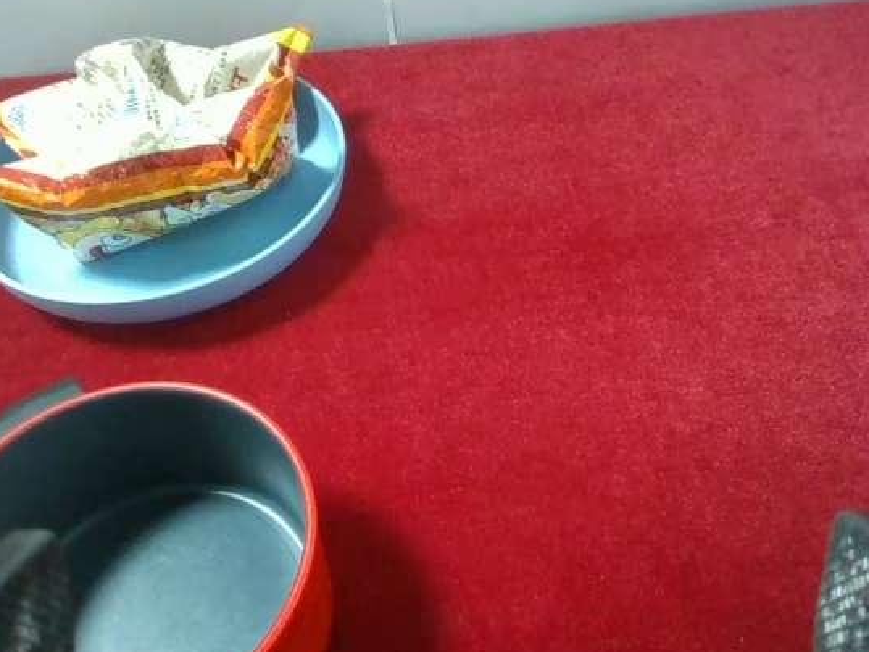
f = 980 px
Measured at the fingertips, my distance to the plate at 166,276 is 43.9 centimetres.
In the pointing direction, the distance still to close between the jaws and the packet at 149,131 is 39.2 centimetres.
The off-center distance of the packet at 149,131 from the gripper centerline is 11.9 centimetres left.
